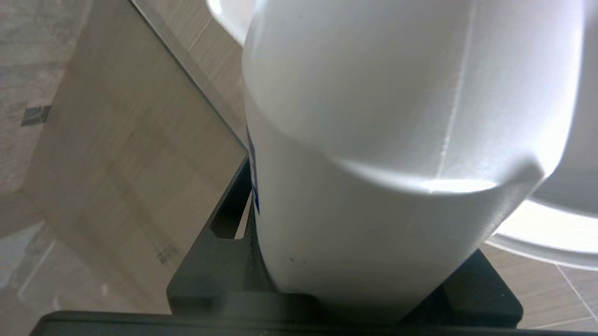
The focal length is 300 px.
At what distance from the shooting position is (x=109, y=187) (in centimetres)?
86.3

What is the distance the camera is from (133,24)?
643mm

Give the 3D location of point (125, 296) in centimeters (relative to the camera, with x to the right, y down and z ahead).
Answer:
(-57.8, 43.1, 97.3)

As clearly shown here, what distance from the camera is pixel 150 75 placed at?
0.672 metres

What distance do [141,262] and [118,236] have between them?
0.349ft

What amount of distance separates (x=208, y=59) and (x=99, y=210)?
24.46 inches

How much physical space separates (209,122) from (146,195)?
0.309 meters

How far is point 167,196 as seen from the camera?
0.789 m

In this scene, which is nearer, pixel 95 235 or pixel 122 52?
pixel 122 52

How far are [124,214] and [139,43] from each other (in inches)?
19.28

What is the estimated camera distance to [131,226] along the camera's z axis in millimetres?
868

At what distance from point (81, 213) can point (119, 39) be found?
605 millimetres

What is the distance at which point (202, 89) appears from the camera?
66.7 centimetres

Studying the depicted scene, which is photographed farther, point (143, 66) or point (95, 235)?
point (95, 235)

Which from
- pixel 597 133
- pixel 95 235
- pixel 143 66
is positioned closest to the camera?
pixel 597 133

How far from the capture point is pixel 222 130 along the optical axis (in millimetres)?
678

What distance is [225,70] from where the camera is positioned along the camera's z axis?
2.063ft

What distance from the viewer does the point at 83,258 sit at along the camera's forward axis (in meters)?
1.003

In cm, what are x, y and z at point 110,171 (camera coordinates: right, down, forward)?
(-54.2, 1.5, 84.4)

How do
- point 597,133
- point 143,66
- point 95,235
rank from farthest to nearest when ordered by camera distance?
point 95,235 > point 143,66 > point 597,133

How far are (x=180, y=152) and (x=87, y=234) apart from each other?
0.529m

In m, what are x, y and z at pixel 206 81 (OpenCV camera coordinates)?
(-0.208, -0.186, 0.655)

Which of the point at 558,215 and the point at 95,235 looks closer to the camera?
the point at 558,215
